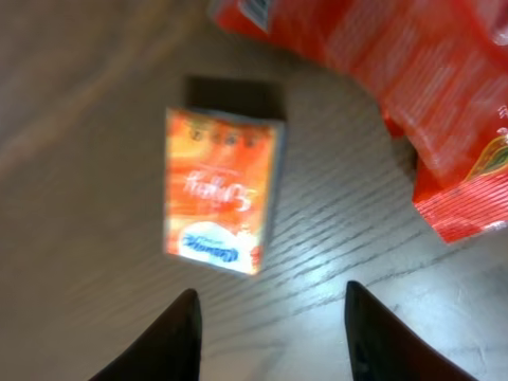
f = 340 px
Relative to the photo, should the orange packet be pushed down or up so it arrives at the red bar wrapper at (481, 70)?
Up
Could you check whether the gripper is right or left of the orange packet in this image?
Right
Compared with the orange packet, which side is the red bar wrapper on in the image, left or right?
Right
